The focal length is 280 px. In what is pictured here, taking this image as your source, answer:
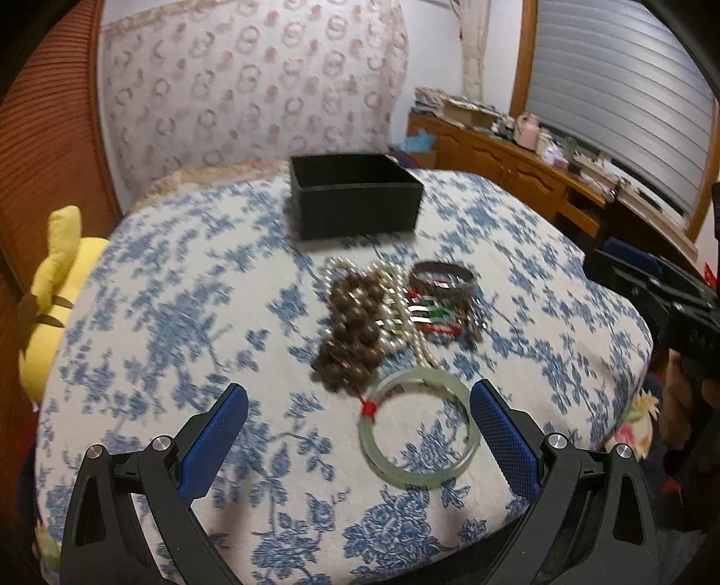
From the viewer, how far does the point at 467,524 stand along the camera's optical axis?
10.4 centimetres

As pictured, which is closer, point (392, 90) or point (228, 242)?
point (228, 242)

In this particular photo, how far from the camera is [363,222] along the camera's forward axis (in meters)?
0.273

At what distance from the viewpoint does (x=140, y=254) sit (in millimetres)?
246

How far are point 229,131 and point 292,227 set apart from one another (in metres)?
1.934

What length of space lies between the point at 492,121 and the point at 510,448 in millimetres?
2061

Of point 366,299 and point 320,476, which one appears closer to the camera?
point 320,476

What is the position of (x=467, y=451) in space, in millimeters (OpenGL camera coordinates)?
(62, -84, -135)

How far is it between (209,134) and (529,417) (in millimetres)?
2229

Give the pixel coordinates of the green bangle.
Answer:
(418, 427)

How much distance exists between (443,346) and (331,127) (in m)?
2.176

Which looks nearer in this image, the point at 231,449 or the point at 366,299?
the point at 231,449

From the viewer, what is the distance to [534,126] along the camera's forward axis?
1.172 metres

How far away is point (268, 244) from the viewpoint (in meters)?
0.264

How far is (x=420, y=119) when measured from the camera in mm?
1812

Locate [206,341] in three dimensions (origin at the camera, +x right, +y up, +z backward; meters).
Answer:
(-0.111, -0.025, -0.177)

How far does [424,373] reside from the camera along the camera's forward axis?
166 millimetres

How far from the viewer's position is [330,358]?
0.533ft
